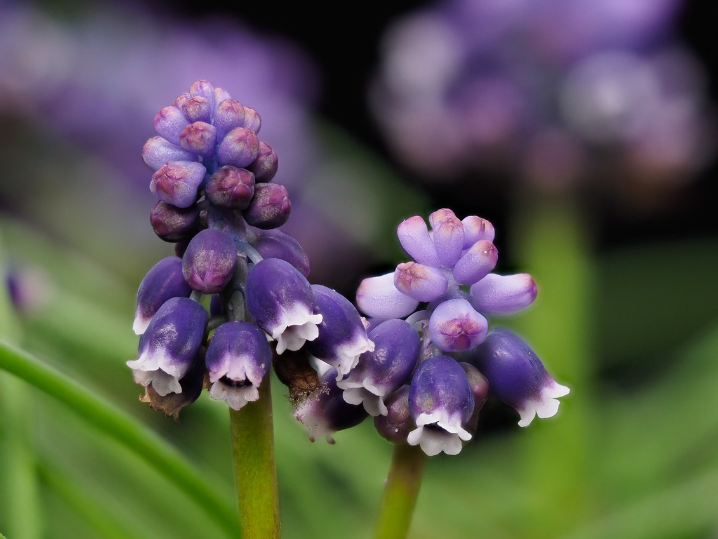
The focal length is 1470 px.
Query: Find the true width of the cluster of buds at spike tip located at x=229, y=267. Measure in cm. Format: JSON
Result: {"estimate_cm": 0.9}
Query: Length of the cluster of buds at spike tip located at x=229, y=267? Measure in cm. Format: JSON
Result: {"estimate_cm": 1.7}
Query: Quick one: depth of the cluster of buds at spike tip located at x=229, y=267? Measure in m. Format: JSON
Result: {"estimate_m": 0.076}
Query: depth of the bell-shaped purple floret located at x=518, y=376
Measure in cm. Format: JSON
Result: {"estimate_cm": 7.9}
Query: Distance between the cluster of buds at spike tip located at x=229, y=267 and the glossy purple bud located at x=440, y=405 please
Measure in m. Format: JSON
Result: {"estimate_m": 0.013}
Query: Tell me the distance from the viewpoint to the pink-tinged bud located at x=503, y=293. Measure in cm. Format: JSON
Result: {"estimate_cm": 8.1}
